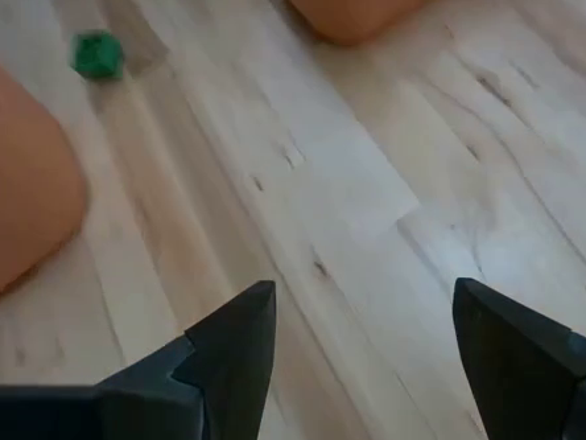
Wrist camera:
- Depth check: is the small green block at (x=95, y=53) in front of the point at (x=250, y=304) from the camera's point of view?
- nope
- Distance of the point at (x=103, y=218) from the lens in cm?
- 33.5 cm
- Distance, the point at (x=572, y=200) to the small green block at (x=95, y=53) in cm?
- 37.4 cm
